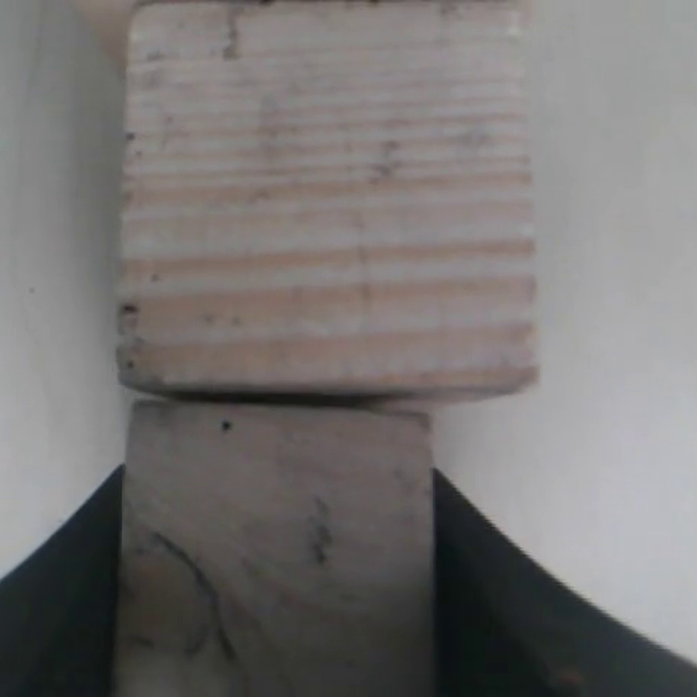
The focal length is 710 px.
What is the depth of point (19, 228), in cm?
14.6
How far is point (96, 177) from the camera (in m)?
0.146
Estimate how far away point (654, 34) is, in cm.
14.1
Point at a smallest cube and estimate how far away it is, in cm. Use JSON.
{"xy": [276, 559], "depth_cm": 8.4}
